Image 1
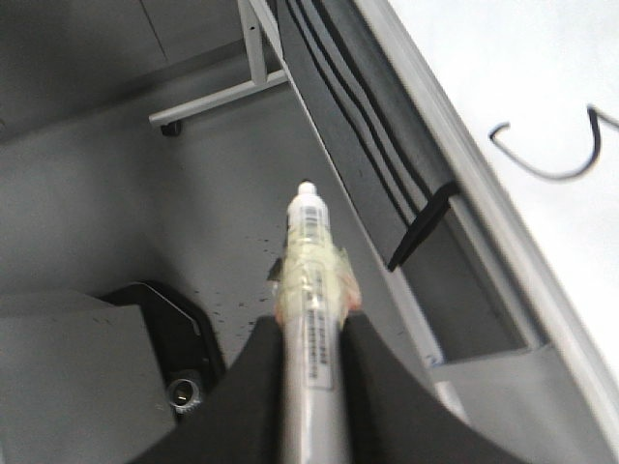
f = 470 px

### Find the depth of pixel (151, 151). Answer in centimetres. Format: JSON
{"value_cm": 122.5}

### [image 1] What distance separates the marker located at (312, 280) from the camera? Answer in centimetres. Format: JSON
{"value_cm": 12.0}

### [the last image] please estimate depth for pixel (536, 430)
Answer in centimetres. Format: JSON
{"value_cm": 42.0}

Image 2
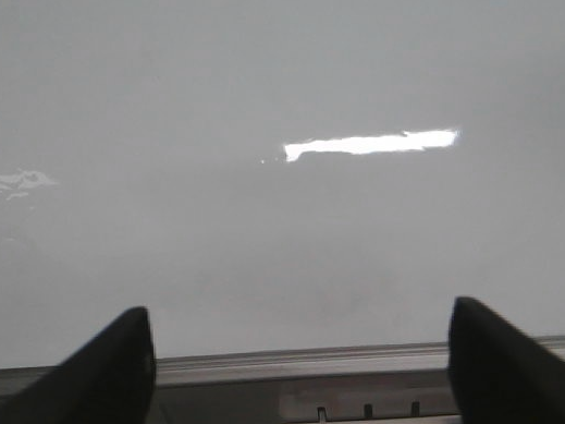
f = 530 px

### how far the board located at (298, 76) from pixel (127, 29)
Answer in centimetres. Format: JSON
{"value_cm": 11.4}

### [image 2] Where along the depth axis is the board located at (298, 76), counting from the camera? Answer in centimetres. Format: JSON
{"value_cm": 33.7}

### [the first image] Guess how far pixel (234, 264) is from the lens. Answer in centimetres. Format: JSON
{"value_cm": 112.2}

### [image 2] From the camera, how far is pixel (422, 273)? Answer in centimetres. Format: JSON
{"value_cm": 34.3}

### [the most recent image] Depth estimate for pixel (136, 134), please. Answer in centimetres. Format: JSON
{"value_cm": 35.2}

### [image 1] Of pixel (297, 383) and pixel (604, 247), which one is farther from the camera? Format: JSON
{"value": "pixel (604, 247)"}

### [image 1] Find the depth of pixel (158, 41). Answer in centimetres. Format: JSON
{"value_cm": 109.9}

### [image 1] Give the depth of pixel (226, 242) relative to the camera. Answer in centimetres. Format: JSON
{"value_cm": 114.1}

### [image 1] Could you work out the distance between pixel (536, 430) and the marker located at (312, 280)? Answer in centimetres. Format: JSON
{"value_cm": 39.7}

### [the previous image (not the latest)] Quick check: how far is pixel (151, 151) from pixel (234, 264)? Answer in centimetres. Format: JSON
{"value_cm": 37.9}

